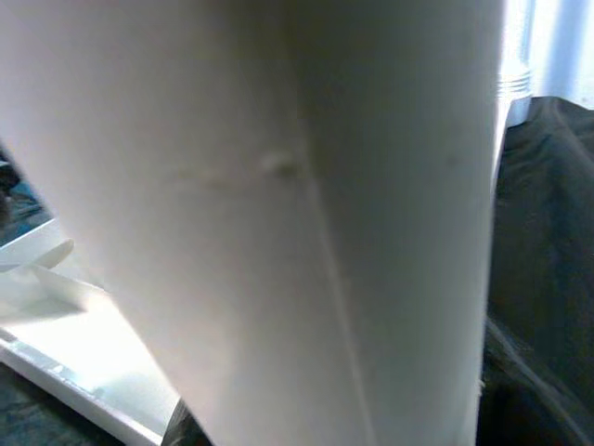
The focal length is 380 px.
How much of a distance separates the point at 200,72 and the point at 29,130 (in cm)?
2.0

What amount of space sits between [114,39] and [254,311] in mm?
30

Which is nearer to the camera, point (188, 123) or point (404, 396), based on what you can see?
point (188, 123)

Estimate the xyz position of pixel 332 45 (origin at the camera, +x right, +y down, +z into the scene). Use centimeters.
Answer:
(0.3, -1.3, 2.9)

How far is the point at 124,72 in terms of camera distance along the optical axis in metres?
0.033

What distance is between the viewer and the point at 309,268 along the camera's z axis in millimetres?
37

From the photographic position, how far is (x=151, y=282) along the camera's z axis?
4.5cm

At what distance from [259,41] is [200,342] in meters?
0.037

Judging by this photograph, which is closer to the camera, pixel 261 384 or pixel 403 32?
pixel 403 32

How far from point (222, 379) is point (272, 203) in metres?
0.036

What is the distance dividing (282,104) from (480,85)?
2.1 centimetres

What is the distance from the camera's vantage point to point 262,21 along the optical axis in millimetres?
28

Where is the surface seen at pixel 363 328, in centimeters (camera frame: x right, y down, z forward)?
(0.7, 1.2, 4.1)

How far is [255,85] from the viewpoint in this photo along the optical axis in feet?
0.098

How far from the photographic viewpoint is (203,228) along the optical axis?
3.8 centimetres

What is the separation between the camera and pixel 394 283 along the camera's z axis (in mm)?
38

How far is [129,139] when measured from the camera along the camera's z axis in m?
0.035

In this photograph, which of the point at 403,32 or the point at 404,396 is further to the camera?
the point at 404,396

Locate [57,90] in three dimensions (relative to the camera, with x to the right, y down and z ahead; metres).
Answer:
(-0.022, -0.012, 0.034)

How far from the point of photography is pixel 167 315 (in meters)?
0.048

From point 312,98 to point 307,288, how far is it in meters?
0.018
